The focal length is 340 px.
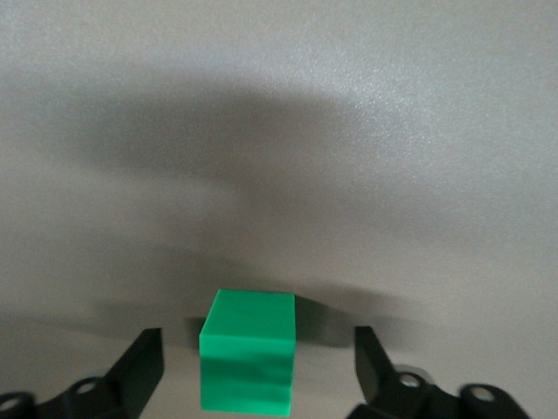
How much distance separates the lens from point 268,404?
0.129 metres

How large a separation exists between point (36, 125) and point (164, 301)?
0.091 m

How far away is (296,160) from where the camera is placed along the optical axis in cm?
13.5

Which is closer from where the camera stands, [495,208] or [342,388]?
[495,208]

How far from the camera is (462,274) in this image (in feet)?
0.480

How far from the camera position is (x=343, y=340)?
15.7cm

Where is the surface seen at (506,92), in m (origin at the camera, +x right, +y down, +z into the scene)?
(0.085, -0.045, 0.126)

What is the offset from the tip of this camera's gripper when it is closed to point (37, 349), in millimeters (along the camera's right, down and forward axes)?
(-109, 8, 0)

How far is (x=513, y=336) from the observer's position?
15.4 cm

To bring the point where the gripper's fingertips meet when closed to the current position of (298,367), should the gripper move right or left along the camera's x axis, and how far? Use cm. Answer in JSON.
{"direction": "right", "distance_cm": 1.9}

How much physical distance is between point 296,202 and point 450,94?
0.072 metres

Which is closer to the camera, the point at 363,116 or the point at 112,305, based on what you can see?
the point at 363,116

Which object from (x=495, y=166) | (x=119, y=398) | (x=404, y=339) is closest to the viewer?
(x=119, y=398)

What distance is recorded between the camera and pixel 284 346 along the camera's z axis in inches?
4.81

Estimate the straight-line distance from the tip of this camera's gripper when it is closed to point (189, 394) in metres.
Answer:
0.048

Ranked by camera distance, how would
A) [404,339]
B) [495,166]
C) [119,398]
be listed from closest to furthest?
[119,398]
[495,166]
[404,339]

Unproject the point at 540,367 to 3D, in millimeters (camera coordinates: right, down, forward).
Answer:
(122, 74, 158)

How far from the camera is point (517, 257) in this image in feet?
0.470

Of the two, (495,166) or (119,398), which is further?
(495,166)

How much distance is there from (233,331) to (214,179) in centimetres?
6.0

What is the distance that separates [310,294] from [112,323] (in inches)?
3.73

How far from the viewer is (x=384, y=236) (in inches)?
5.62

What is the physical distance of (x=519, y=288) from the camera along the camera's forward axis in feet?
0.483

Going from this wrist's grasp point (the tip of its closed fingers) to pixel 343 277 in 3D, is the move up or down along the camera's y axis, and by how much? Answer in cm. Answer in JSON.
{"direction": "up", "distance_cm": 3.1}

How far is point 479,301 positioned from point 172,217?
140 mm

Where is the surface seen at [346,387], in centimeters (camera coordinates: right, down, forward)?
(3.2, 8.6, 16.4)

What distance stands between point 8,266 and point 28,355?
0.048 meters
